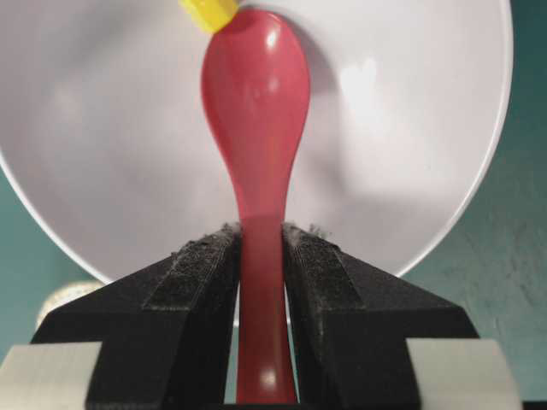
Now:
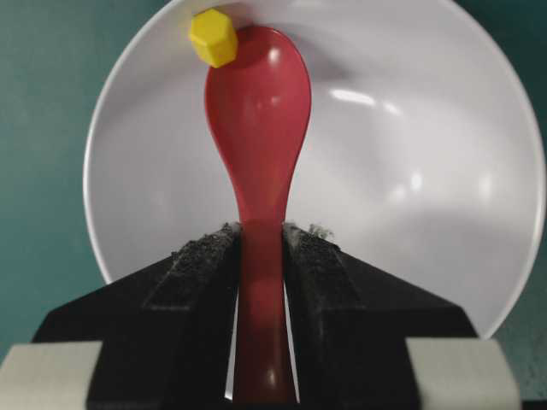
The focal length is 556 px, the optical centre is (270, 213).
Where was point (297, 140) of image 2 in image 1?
moved
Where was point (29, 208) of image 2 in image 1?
out of view
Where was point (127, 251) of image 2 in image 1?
[48, 123]
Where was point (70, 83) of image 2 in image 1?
out of view
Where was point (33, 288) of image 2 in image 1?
out of view
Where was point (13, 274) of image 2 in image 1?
out of view
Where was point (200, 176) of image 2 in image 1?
[134, 30]
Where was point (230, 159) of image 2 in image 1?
moved
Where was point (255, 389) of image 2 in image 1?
moved
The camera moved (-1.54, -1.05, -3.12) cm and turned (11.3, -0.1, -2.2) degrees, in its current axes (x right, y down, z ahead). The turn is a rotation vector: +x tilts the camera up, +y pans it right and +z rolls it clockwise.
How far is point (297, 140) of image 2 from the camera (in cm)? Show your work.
In image 1: it moved, so can't triangulate
Estimated depth ≈ 17.4 cm
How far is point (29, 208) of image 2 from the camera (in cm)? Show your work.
In image 1: out of view, so can't triangulate
Estimated depth ≈ 26.8 cm
